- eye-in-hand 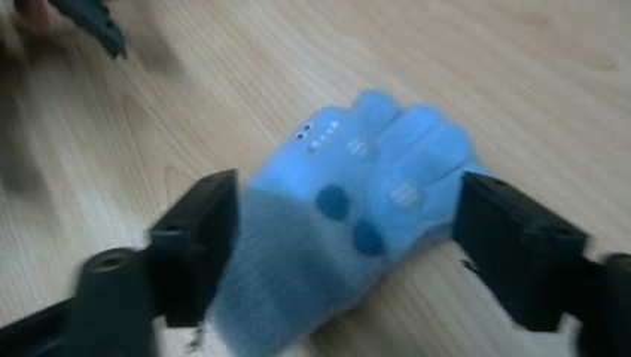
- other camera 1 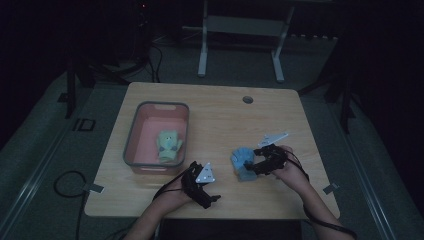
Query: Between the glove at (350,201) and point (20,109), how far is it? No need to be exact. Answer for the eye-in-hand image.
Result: about 205mm
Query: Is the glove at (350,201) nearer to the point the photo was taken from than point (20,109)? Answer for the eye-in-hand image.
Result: yes
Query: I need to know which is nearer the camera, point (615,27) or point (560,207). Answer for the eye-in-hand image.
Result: point (560,207)
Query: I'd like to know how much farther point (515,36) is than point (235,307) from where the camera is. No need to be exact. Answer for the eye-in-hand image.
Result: about 69mm
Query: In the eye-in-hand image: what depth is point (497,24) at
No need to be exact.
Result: about 189mm
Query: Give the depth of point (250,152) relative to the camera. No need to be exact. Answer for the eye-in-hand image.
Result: about 168mm
